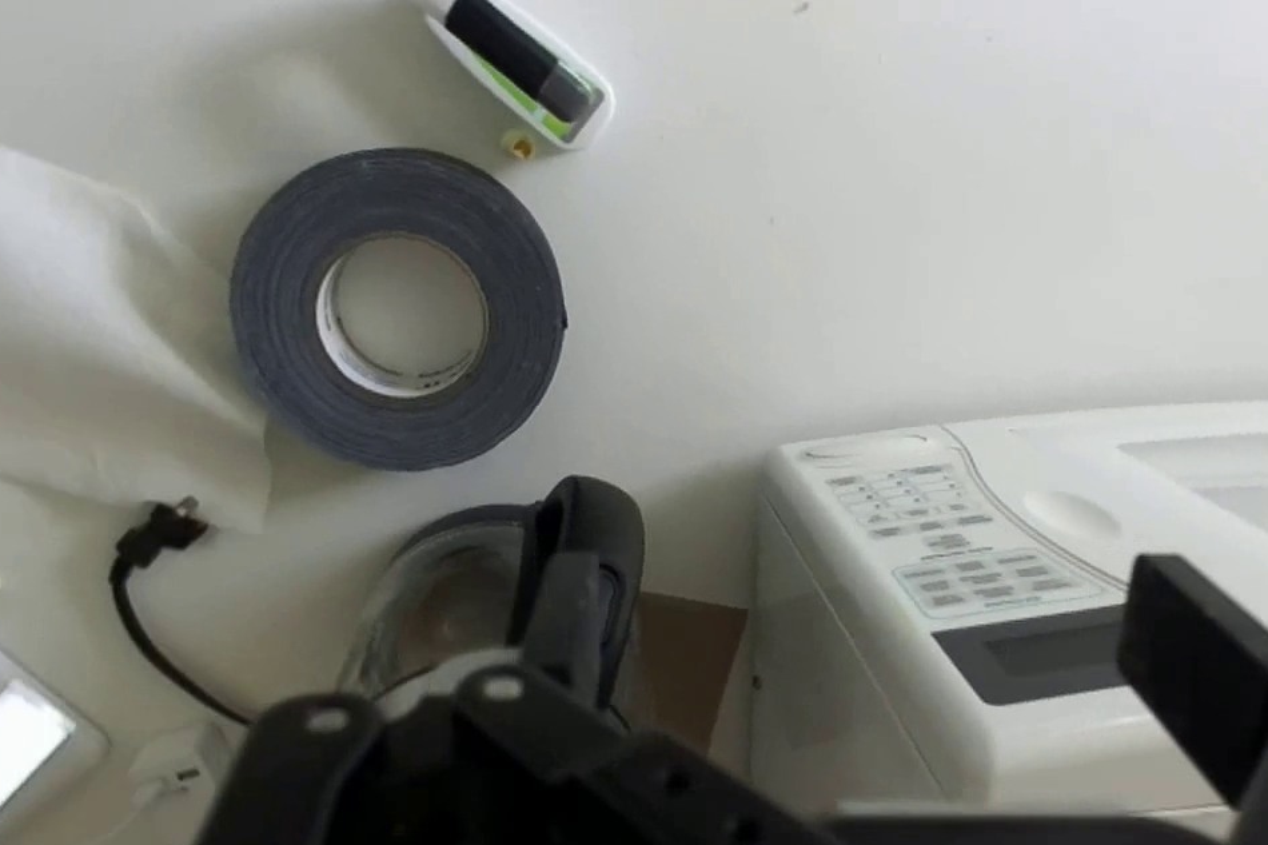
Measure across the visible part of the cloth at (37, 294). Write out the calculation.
True size ≈ 15.7 cm
Edge pixels: (3, 477), (62, 169)
Size in the image = √((62 − 3)² + (477 − 169)²) = 314 px
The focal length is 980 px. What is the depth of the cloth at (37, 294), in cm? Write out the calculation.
Depth = focal length × true size ÷ size in the image = 980 × 15.7 ÷ 314 = 49.0 cm
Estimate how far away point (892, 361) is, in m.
0.55
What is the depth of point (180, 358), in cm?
47.7
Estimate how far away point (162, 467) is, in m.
0.50
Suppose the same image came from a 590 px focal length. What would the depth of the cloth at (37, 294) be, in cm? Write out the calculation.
Depth = focal length × true size ÷ size in the image = 590 × 15.7 ÷ 314 = 29.5 cm
